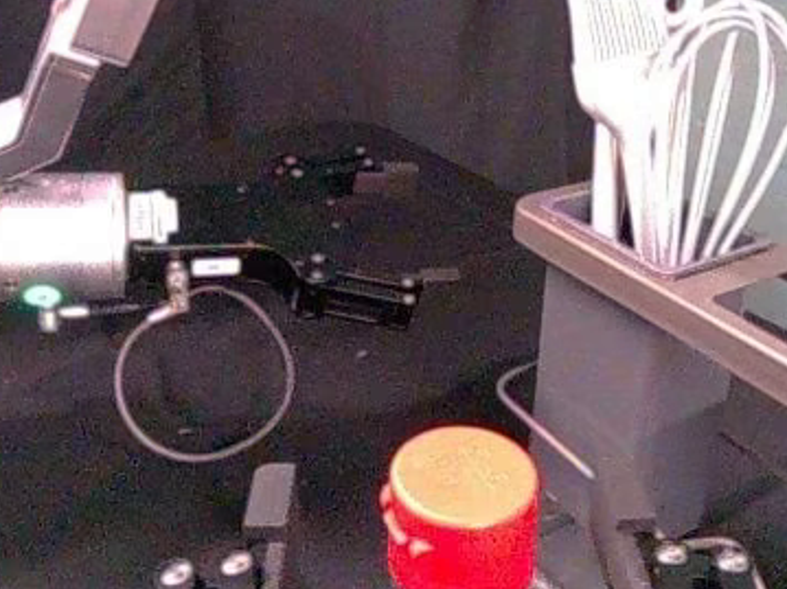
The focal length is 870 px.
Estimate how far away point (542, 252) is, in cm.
30.5
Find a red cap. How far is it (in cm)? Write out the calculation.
Pixel: (459, 500)
Endpoints: (383, 519), (535, 526)
Size in the image = √((535 - 383)² + (526 - 519)²) = 152 px
True size ≈ 2.8 cm
Distance from the camera = focal length × true size / size in the image = 870 × 2.8 / 152 = 16.0 cm
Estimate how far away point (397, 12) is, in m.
0.87
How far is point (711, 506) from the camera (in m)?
0.41
